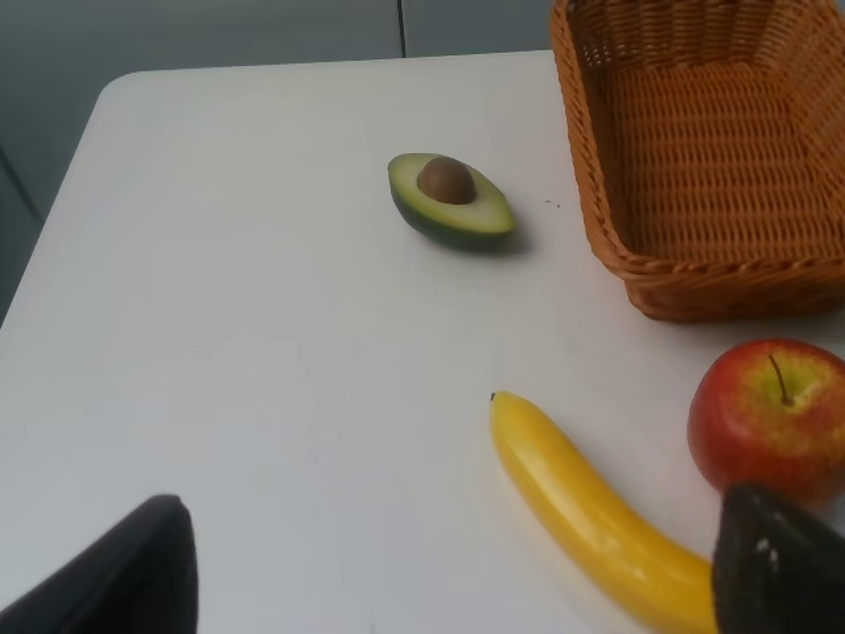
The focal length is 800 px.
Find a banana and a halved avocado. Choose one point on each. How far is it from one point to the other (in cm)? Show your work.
Banana: at (652, 577), depth: about 34.5 cm
Halved avocado: at (477, 225), depth: about 49.7 cm
Difference in the image plane: about 18.2 cm
Depth difference = 49.7 - 34.5 = 15.2 cm
Distance = sqrt(difference in the image plane^2 + depth difference^2) = sqrt(18.2^2 + 15.2^2) = 23.7 cm
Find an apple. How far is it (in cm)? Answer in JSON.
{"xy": [767, 410], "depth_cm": 36.0}
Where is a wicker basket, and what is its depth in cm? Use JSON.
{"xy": [705, 105], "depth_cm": 57.8}
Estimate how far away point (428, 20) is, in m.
0.738
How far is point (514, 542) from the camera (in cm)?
39.5
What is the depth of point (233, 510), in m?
0.411
